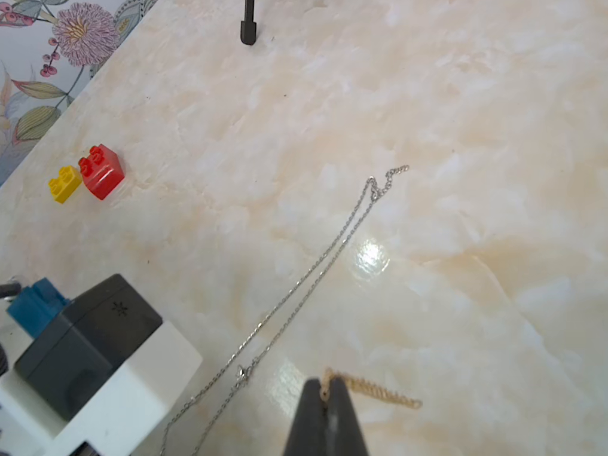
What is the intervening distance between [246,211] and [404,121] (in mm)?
133

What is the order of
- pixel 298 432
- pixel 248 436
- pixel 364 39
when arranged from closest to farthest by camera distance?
pixel 298 432
pixel 248 436
pixel 364 39

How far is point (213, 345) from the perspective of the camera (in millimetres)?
274

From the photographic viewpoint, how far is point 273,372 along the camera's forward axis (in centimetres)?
24.3

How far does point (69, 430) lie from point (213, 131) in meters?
0.283

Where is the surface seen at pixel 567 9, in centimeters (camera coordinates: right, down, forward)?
(16.7, -12.9, 23.1)

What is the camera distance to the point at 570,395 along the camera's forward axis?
0.168 metres

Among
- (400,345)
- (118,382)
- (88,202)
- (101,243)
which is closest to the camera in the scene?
(118,382)

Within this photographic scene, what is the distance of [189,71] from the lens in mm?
444

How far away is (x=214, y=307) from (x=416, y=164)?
0.163m

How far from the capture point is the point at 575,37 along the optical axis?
22.2 centimetres

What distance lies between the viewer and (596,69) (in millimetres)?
209

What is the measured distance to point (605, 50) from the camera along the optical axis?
21.0cm

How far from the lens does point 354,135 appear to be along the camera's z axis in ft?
0.926

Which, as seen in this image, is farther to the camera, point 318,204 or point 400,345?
point 318,204

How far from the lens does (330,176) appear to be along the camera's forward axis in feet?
0.916

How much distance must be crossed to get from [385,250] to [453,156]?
0.220ft

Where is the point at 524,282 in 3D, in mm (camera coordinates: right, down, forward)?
(106, 23, 191)

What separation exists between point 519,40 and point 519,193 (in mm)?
104

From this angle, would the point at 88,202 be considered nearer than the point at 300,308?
No

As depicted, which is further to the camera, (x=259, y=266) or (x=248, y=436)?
(x=259, y=266)

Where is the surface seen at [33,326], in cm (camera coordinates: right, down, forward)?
(-8.4, 2.8, 13.4)

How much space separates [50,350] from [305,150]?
0.211 metres
